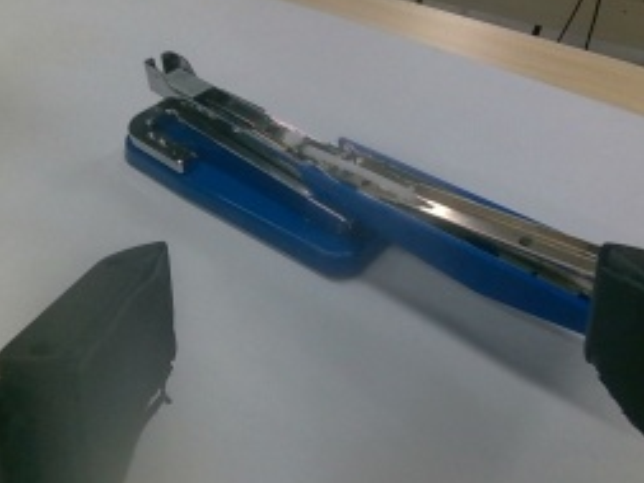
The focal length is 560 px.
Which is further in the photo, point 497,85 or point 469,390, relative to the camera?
point 497,85

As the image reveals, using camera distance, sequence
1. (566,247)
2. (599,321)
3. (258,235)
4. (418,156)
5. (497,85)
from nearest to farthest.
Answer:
(599,321)
(566,247)
(258,235)
(418,156)
(497,85)

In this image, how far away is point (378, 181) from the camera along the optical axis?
0.191 m

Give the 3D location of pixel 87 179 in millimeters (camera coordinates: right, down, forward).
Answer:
(-105, -28, 248)

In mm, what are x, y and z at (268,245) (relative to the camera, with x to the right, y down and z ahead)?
(-21, 1, 216)

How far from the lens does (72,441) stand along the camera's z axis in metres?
0.067

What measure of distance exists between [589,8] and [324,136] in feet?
4.022

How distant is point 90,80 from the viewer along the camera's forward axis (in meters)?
0.313

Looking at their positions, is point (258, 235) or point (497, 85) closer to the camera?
point (258, 235)

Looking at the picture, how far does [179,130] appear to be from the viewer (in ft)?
0.784

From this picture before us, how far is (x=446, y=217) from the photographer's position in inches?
6.89

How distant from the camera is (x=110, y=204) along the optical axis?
9.27 inches

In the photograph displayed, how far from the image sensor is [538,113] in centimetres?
27.9

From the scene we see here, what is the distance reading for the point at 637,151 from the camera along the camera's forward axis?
0.255m

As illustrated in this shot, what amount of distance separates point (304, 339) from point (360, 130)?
0.126 meters

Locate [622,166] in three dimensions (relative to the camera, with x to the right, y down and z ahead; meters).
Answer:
(0.136, -0.034, 0.247)

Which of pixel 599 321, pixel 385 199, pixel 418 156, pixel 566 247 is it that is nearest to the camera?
pixel 599 321

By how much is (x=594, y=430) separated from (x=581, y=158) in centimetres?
13.8

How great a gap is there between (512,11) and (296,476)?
1.434 metres

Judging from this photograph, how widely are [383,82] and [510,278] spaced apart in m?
0.176

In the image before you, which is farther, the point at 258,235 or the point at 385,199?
the point at 258,235

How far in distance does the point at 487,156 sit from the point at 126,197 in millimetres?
163

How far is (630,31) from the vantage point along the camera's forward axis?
1238 mm
